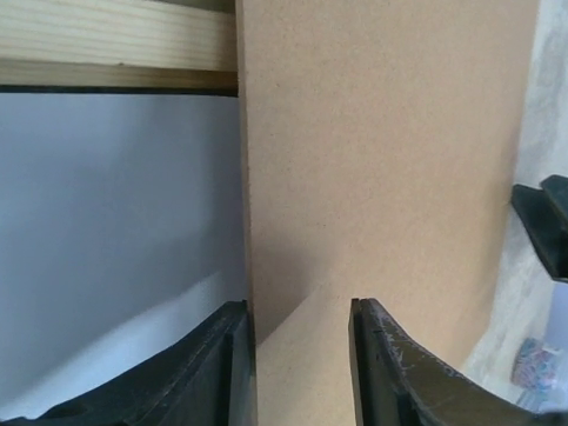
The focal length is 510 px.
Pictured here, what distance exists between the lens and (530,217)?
37.2 centimetres

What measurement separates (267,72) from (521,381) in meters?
0.521

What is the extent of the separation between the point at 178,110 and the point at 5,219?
5.1 centimetres

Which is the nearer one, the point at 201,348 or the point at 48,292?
the point at 201,348

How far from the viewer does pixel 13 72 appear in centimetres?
10.9

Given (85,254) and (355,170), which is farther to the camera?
(355,170)

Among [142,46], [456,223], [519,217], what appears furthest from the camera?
[519,217]

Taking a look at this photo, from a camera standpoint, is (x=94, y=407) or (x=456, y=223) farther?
(x=456, y=223)

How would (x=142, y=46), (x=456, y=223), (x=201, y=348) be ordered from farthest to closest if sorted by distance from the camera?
(x=456, y=223), (x=142, y=46), (x=201, y=348)

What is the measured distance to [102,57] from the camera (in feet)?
0.389

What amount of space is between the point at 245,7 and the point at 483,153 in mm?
221

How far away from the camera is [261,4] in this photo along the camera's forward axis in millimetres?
136

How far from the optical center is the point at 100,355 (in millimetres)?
146

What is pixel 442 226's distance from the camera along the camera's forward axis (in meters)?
0.276

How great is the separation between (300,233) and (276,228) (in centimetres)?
1.2

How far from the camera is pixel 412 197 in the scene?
0.764 feet

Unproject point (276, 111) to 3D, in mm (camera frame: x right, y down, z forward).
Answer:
(-2, -29, 147)

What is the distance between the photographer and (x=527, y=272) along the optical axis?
0.479m

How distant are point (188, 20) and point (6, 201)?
61mm

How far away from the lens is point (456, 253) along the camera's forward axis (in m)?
0.308

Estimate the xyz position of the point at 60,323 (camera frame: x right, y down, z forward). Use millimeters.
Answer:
(-58, 29, 136)

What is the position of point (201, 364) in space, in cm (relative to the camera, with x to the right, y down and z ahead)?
(-1.5, 2.8, 9.4)

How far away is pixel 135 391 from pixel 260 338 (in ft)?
0.257
